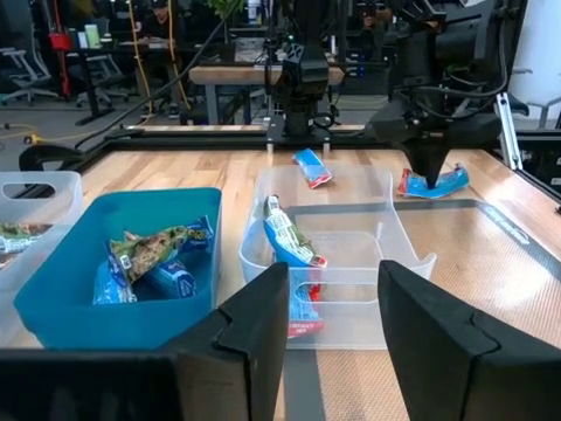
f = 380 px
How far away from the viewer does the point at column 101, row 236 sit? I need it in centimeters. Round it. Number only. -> 38
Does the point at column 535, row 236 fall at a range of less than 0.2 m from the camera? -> no
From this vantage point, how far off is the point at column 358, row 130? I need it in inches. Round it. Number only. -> 31
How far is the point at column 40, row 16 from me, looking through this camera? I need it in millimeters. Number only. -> 3809
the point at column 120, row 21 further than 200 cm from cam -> yes
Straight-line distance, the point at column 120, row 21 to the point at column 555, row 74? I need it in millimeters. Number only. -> 3711
